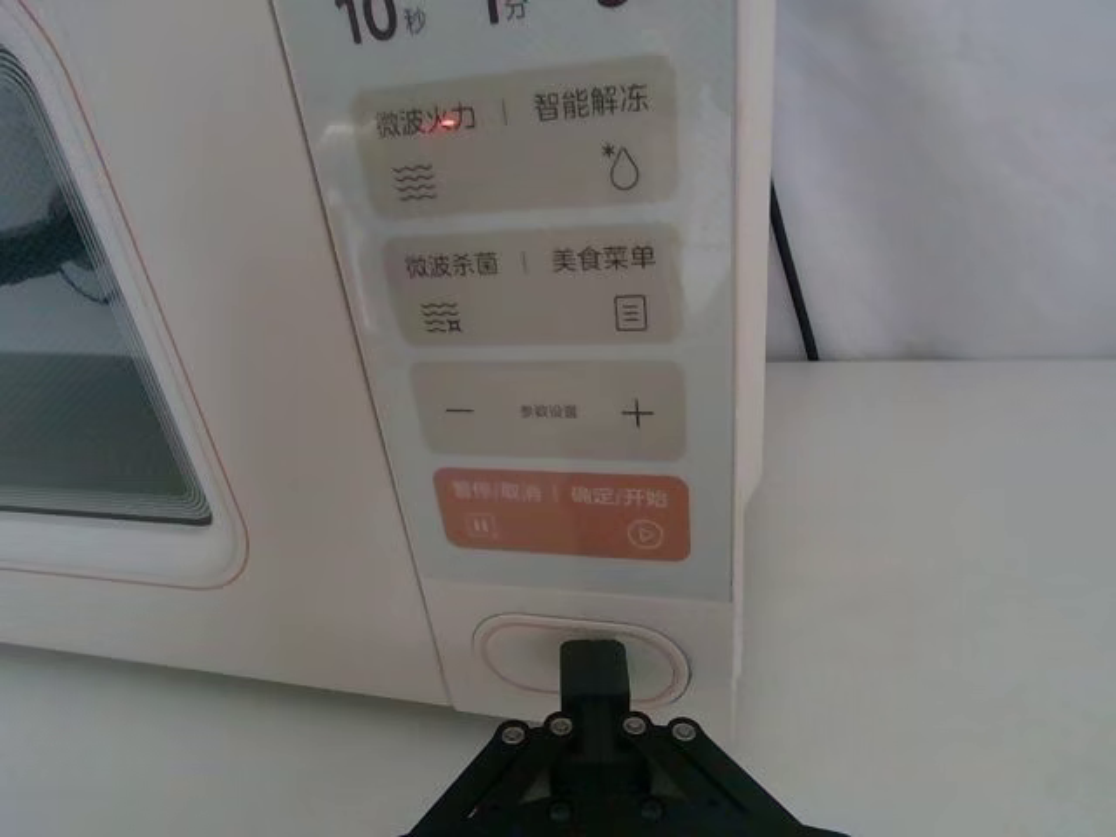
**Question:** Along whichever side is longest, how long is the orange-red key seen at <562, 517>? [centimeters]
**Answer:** About 5.7 centimeters.

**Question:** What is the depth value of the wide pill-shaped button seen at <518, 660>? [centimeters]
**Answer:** About 18.1 centimeters from the camera.

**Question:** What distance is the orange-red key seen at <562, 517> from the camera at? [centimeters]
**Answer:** It's roughly 15.5 centimeters from the lens.

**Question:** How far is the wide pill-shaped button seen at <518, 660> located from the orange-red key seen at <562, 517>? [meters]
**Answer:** The distance is about 0.050 meters.

